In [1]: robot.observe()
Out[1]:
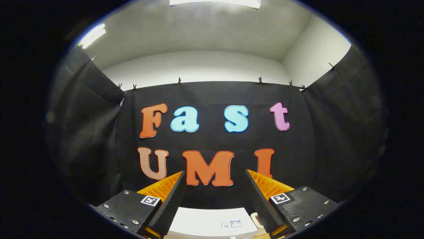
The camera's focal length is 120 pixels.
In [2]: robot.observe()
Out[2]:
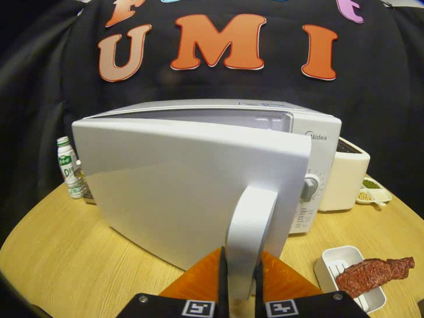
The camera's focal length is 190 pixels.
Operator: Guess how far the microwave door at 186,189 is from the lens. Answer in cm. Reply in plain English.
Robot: The distance from the camera to the microwave door at 186,189 comes out to 14.9 cm.
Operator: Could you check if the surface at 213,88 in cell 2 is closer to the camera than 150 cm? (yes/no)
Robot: yes
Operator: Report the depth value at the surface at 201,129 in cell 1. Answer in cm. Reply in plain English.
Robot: From the look of it, the surface at 201,129 in cell 1 is 78.0 cm from the camera.
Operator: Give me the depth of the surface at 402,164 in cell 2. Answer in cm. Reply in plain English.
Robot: The camera sees the surface at 402,164 in cell 2 at a depth of 63.6 cm.
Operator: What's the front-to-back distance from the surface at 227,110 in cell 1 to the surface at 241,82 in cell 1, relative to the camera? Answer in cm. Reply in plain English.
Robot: Along the optical axis, the surface at 241,82 in cell 1 lies beyond the surface at 227,110 in cell 1 by 13.1 cm.
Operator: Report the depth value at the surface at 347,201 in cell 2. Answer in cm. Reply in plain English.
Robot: The distance from the camera to the surface at 347,201 in cell 2 is 34.7 cm.
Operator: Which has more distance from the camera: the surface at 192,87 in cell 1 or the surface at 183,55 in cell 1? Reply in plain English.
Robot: Comparing the surface at 183,55 in cell 1 with the surface at 192,87 in cell 1, the object at greater depth is the surface at 183,55 in cell 1.
